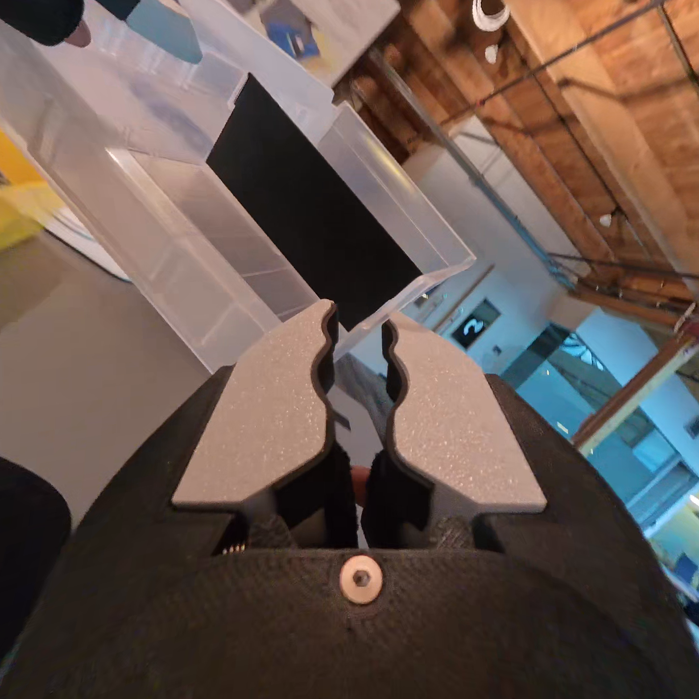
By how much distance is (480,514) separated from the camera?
0.064 metres

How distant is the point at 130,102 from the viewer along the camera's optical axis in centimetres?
20.0

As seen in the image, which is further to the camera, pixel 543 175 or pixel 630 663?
pixel 543 175

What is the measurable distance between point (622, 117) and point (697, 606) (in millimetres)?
4680

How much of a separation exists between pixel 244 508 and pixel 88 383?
1.065 ft

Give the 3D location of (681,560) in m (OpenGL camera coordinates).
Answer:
(4.141, -2.597, -4.471)

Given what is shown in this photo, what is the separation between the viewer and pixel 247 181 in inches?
9.89

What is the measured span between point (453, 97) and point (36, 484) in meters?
5.576

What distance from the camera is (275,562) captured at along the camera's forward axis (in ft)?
0.176

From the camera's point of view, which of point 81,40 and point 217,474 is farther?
point 81,40

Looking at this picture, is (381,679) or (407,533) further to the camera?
(407,533)

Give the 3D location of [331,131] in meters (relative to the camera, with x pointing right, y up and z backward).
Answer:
(-0.017, 0.223, -0.354)

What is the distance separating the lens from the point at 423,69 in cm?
439.3

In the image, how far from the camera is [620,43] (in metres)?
2.440

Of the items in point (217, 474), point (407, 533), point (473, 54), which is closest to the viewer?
point (217, 474)

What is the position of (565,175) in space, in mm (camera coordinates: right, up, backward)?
(2565, 2069, -4057)

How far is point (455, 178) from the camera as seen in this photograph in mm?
4642

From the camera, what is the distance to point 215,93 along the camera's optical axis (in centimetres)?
25.0

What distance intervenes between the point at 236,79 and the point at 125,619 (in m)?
0.314

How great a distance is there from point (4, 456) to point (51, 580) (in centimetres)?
23.5

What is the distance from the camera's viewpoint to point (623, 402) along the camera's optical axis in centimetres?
398.4

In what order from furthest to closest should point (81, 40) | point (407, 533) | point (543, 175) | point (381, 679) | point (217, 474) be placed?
point (543, 175)
point (407, 533)
point (81, 40)
point (217, 474)
point (381, 679)
